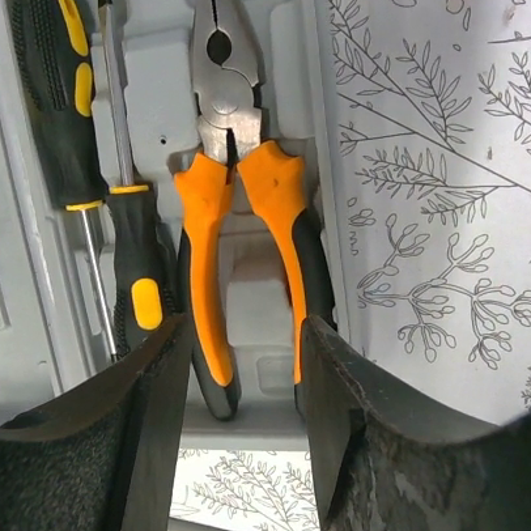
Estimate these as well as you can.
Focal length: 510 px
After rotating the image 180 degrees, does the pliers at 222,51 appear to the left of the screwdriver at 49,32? yes
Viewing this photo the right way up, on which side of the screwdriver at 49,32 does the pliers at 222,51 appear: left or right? right
